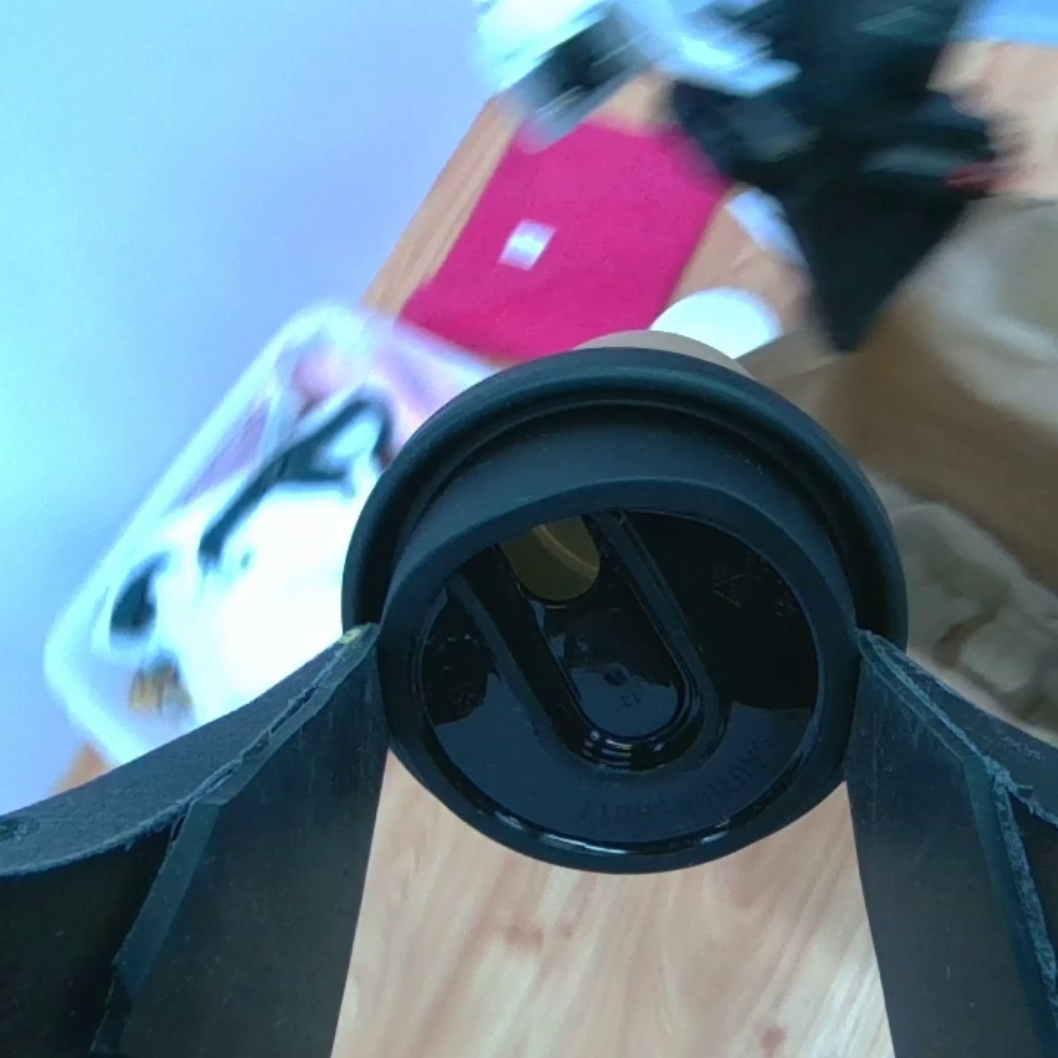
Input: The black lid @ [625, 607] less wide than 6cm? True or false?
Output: False.
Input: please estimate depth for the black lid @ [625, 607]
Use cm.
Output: Approximately 13.9cm.
